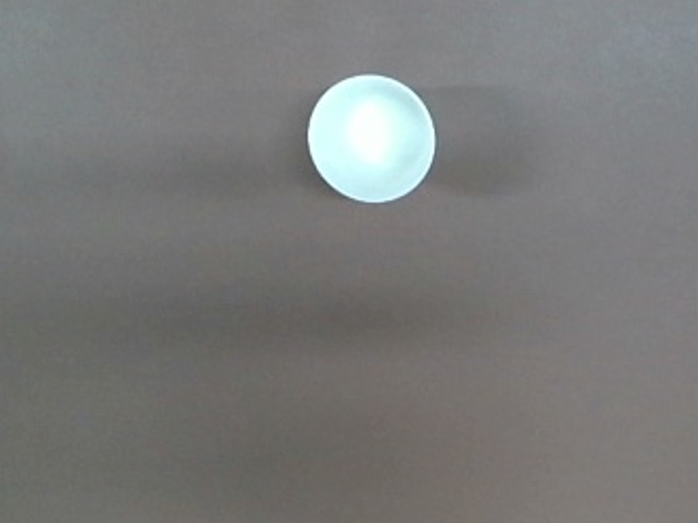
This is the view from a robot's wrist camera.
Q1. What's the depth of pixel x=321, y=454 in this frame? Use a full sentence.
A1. The distance between the camera and pixel x=321, y=454 comes out to 63 cm.

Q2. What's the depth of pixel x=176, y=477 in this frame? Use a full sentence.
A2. The image puts pixel x=176, y=477 at a depth of 66 cm.

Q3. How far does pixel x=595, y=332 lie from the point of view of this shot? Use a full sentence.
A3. Pixel x=595, y=332 has a depth from the camera of 57 cm.

